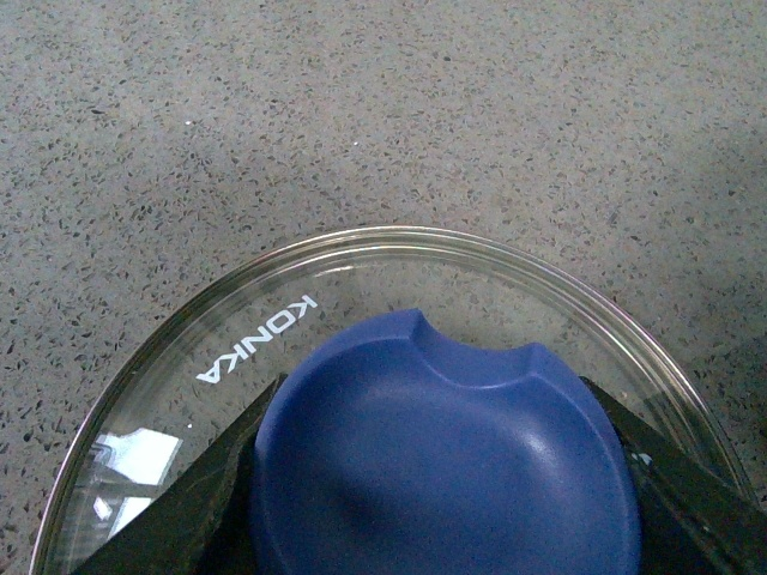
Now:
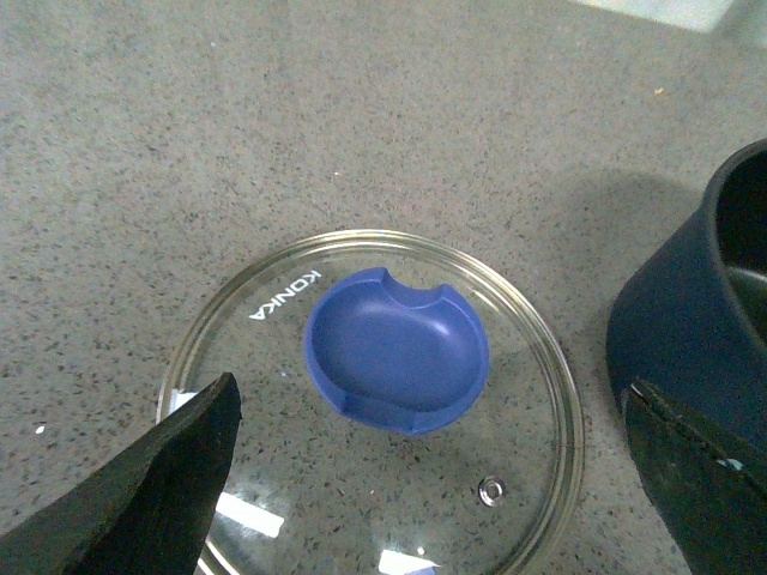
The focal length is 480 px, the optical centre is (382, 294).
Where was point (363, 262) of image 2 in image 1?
[390, 280]
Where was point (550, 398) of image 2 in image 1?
hidden
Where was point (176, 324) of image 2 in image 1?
[102, 384]
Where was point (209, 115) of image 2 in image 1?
[181, 62]
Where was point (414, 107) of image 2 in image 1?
[468, 45]
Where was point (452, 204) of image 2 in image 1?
[527, 187]
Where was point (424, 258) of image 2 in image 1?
[488, 270]
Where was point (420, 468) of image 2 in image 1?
out of view
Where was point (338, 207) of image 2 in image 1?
[357, 195]
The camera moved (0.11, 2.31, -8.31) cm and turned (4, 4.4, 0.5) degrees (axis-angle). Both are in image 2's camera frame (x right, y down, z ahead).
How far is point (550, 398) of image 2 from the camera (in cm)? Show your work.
In image 1: hidden, so can't triangulate
Depth ≈ 20.5 cm
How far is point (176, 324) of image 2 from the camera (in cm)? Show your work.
In image 1: (102, 384)
Lens distortion: small
Without the rotation = (102, 384) rotated by (-4, -4.4, -0.5) degrees = (46, 428)
Disparity in x = 46 − 176 = -130 px
Pixels from centre = 46 − 382 = -336 px
Depth = (focal length × move right − pixels from centre × move ahead) / disparity = (480 × 0.11 − (-336) × (-8.31)) / (-130) = (52.8 − 2792.16) / (-130) = -2739.36 / (-130) = 21.1 cm
